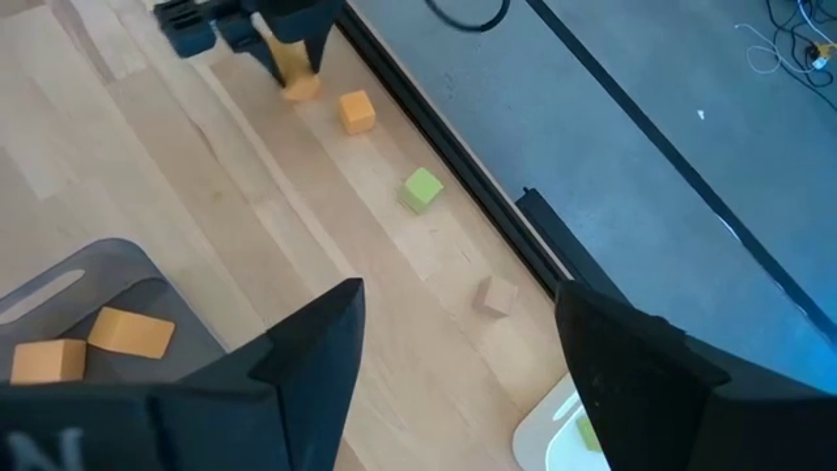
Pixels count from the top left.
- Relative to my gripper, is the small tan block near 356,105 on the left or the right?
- Left.
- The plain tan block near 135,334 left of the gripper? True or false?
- True.
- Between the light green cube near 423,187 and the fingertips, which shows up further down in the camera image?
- The fingertips.
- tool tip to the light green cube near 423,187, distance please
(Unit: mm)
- 319 millimetres.
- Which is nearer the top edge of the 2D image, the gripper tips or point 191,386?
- The gripper tips.
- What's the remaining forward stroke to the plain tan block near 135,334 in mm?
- 192 millimetres.
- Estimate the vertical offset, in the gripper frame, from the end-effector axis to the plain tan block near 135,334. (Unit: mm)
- Down by 136 millimetres.
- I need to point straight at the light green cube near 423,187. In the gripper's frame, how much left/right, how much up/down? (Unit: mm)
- Left by 5 millimetres, then down by 47 millimetres.
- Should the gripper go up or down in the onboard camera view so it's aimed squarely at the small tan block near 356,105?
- Up.
